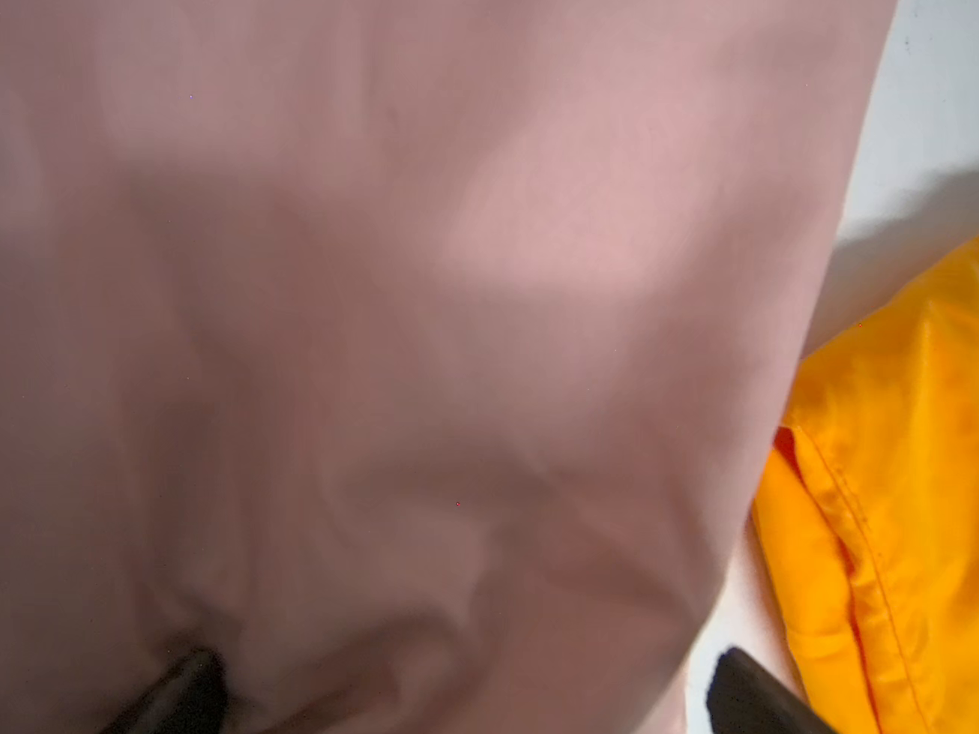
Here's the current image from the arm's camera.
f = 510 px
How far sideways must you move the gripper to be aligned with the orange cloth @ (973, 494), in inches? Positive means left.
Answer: -6.2
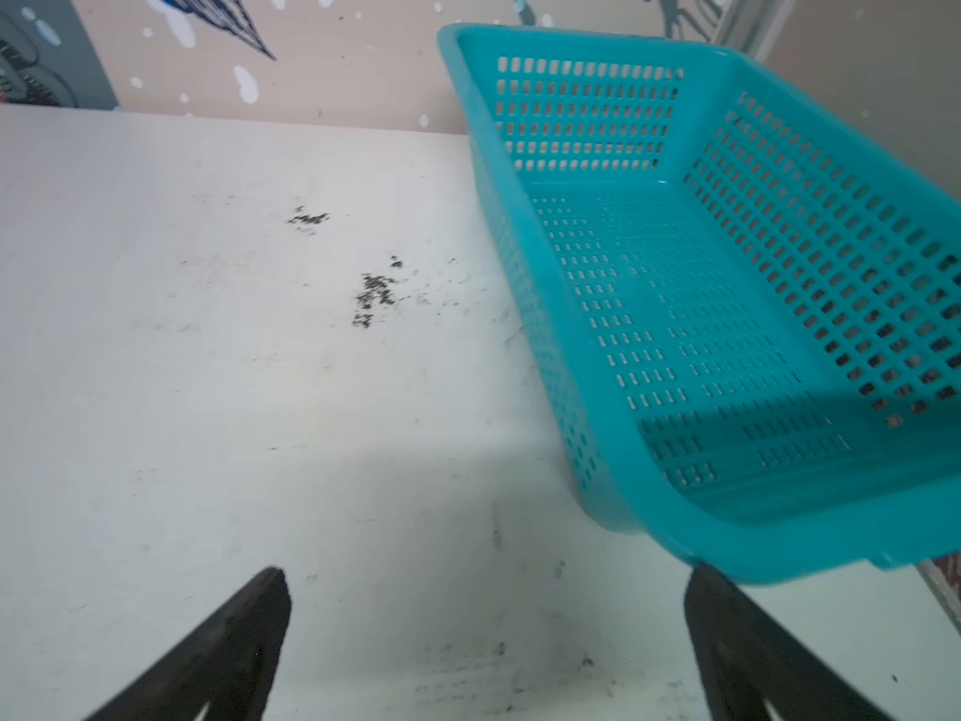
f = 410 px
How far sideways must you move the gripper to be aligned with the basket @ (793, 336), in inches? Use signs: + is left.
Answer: -8.6
